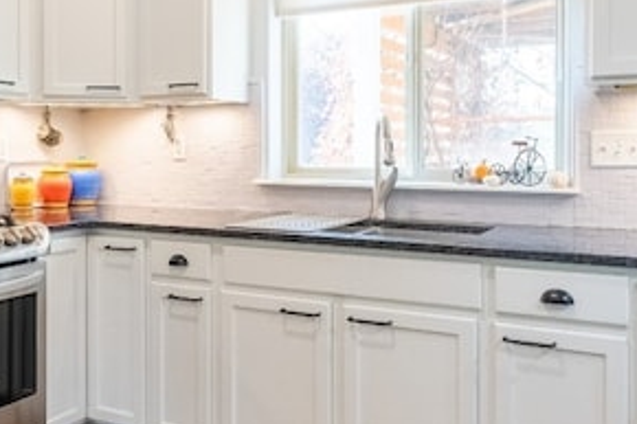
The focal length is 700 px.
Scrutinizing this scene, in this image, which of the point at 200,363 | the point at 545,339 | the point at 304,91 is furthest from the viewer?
the point at 304,91

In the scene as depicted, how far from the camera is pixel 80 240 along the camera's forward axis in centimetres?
277

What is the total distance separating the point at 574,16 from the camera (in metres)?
2.52

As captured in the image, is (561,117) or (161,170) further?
(161,170)

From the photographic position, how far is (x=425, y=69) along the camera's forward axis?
114 inches

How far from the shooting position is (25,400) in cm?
247

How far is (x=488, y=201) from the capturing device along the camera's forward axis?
8.84ft

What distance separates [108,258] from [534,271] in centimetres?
161

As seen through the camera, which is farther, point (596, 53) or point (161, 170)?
point (161, 170)

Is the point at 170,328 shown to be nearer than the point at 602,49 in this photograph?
No

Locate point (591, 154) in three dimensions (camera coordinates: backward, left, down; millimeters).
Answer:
(-2523, -953, -206)

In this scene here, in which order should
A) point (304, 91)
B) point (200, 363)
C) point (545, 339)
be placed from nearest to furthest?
point (545, 339), point (200, 363), point (304, 91)

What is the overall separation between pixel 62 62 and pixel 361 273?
164cm

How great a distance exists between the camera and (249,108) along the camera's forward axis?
3.14 metres

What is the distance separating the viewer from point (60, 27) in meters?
2.93

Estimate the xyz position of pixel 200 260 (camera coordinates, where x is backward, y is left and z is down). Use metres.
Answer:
(-2.57, 0.43, 0.17)

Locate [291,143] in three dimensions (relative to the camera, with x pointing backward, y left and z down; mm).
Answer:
(-3188, 130, -314)

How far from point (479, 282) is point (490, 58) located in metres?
1.06

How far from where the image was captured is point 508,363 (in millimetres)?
2121

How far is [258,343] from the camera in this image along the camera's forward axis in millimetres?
2495

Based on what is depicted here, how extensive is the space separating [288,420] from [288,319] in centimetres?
35

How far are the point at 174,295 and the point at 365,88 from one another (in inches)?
47.0

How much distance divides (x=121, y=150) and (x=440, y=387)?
2.01 metres
